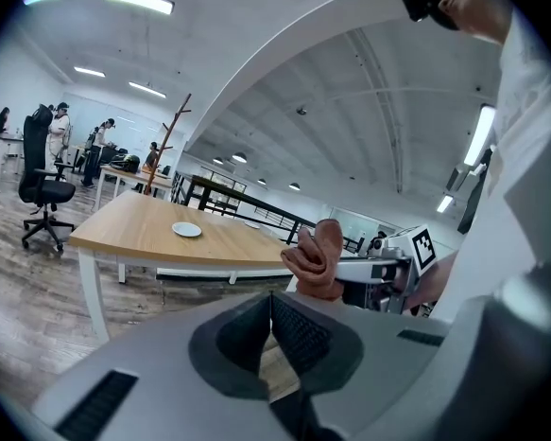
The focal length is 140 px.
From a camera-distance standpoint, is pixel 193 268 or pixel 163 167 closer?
pixel 193 268

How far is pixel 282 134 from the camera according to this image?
4.274 meters

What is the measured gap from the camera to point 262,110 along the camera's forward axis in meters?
3.359

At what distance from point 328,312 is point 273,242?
983 millimetres

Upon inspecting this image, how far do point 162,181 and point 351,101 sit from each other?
3692mm

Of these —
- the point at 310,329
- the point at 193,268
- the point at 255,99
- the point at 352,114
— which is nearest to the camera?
the point at 310,329

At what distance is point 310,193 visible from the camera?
6128mm

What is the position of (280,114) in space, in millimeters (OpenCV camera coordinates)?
(155, -2877, 3329)

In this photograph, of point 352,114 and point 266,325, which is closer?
point 266,325

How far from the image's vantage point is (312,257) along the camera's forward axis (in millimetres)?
161

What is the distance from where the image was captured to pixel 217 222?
3.073ft

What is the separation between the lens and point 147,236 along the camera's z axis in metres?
0.378

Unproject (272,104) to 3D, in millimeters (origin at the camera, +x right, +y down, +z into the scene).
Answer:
(-42, -2963, 3050)

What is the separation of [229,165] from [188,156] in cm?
191.0

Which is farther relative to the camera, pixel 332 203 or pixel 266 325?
pixel 332 203

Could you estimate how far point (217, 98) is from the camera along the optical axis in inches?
61.96

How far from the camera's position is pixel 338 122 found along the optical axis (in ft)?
9.670

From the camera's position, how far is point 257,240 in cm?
91.7

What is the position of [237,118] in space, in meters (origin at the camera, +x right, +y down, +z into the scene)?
(-1.198, -3.317, 3.958)

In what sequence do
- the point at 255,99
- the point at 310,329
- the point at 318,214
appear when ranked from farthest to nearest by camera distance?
1. the point at 318,214
2. the point at 255,99
3. the point at 310,329

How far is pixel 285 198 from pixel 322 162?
7.302 ft

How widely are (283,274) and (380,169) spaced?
181.05 inches

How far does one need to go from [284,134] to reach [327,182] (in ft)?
9.275
